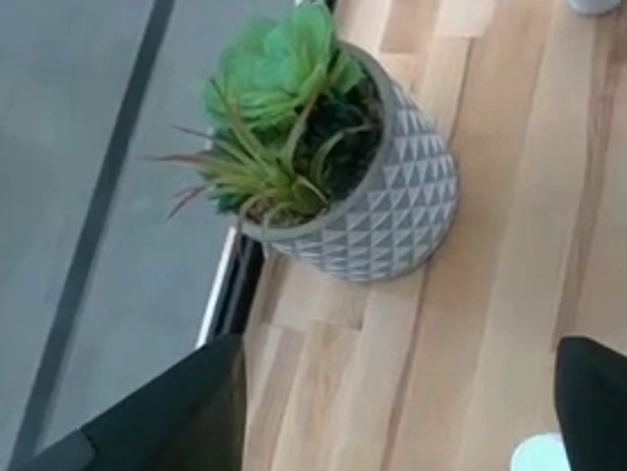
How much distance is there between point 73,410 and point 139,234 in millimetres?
453

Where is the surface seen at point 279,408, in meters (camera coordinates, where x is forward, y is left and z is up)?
(0.537, 0.024, -0.127)

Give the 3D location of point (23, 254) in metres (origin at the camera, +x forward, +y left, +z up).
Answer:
(2.021, 0.789, -0.053)

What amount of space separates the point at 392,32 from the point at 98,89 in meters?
1.65

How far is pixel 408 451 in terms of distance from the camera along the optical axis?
48.2cm

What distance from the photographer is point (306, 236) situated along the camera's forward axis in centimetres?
43.1

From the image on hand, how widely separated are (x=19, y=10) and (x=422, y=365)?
227.7cm

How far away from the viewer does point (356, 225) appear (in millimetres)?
433

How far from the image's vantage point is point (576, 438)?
9.6 cm

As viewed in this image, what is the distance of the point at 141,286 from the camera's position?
5.840 ft

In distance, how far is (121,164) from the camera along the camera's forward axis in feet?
6.36

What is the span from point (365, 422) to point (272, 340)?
0.325ft

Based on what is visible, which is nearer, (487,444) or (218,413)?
(218,413)

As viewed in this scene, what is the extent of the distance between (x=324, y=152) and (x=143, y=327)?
142.3 cm

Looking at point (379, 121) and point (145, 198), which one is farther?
point (145, 198)

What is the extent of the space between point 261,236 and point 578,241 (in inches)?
8.04

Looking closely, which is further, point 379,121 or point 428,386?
point 428,386

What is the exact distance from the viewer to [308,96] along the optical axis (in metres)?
0.41

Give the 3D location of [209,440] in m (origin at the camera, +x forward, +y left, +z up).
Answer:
(0.084, 0.012, -0.023)

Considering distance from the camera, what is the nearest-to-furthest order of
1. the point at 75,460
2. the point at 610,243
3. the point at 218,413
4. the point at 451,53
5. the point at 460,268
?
the point at 75,460 → the point at 218,413 → the point at 610,243 → the point at 460,268 → the point at 451,53

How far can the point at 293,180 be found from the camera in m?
0.41

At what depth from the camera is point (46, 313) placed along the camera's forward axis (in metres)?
1.91

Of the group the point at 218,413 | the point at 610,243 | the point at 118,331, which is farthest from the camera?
the point at 118,331
